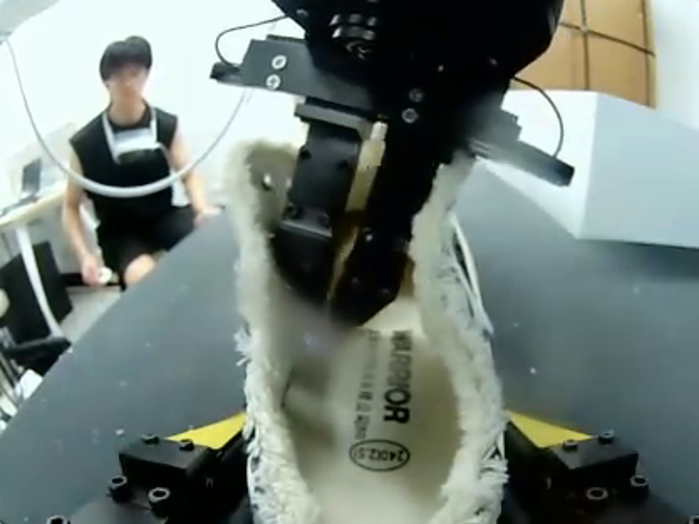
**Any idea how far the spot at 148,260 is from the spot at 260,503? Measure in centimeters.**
121.3 centimeters

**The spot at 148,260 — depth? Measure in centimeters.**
107.9 centimeters

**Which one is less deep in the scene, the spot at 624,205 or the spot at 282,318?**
the spot at 282,318

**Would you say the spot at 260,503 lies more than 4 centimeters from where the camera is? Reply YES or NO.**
YES

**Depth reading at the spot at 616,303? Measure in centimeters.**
18.7 centimeters

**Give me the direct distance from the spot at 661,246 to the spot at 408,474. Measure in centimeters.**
37.2 centimeters

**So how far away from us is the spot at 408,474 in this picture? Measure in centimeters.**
8.7 centimeters

